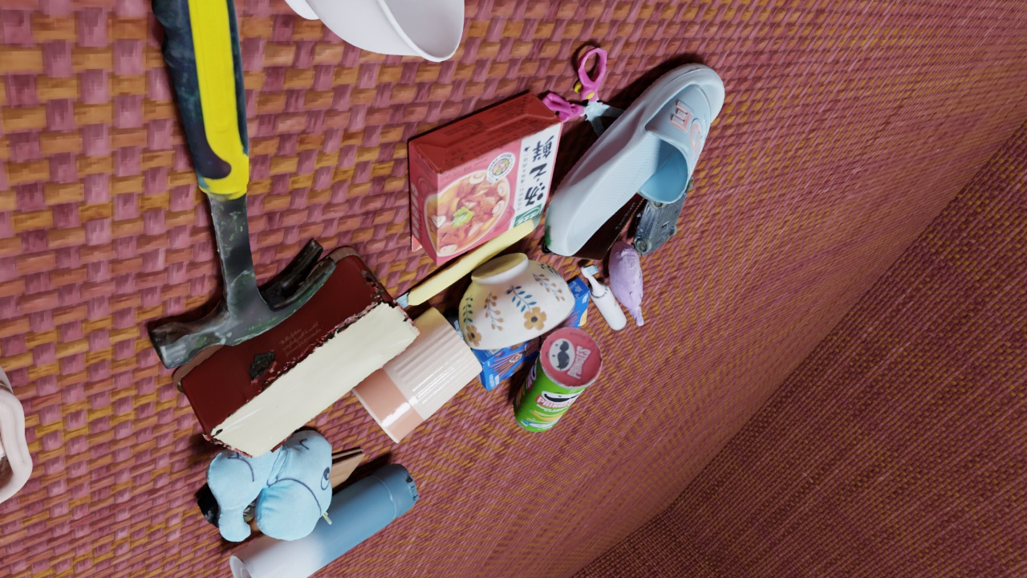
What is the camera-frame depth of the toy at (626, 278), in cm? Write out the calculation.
Opposite edges: (633, 246), (636, 324)
Real size across the line of sight ≈ 9.3 cm
Size in the image = √((636 - 633)² + (324 - 246)²) = 78 px
Focal length ≈ 740 px
Distance = focal length × real size / size in the image = 740 × 9.3 / 78 = 88.2 cm
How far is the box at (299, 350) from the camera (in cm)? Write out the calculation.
Opposite edges: (201, 427), (386, 289)
Real size across the line of sight ≈ 17.9 cm
Size in the image = √((386 - 201)² + (427 - 289)²) = 231 px
Distance = focal length × real size / size in the image = 740 × 17.9 / 231 = 57.3 cm
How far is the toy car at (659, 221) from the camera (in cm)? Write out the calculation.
Opposite edges: (691, 177), (641, 255)
Real size across the line of sight ≈ 10.6 cm
Size in the image = √((691 - 641)² + (255 - 177)²) = 93 px
Distance = focal length × real size / size in the image = 740 × 10.6 / 93 = 84.3 cm
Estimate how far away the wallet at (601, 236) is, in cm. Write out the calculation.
Opposite edges: (541, 248), (645, 201)
Real size across the line of sight ≈ 12.1 cm
Size in the image = √((645 - 541)² + (248 - 201)²) = 114 px
Distance = focal length × real size / size in the image = 740 × 12.1 / 114 = 78.5 cm
